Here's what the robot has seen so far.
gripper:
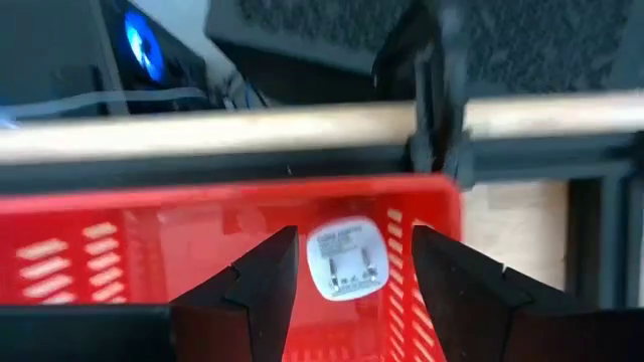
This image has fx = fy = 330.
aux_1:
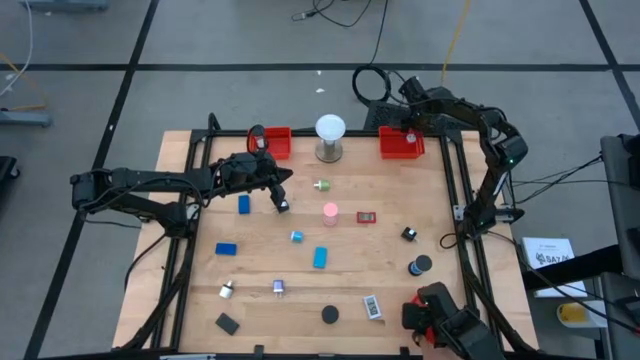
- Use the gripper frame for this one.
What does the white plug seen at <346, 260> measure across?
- 29mm
